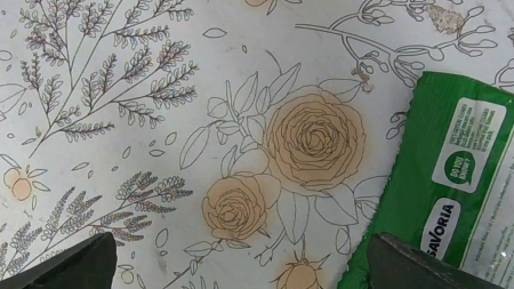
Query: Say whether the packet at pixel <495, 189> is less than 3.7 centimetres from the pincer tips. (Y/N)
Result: N
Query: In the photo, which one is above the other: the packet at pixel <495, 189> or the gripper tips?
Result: the packet at pixel <495, 189>
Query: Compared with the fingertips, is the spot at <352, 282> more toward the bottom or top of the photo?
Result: bottom
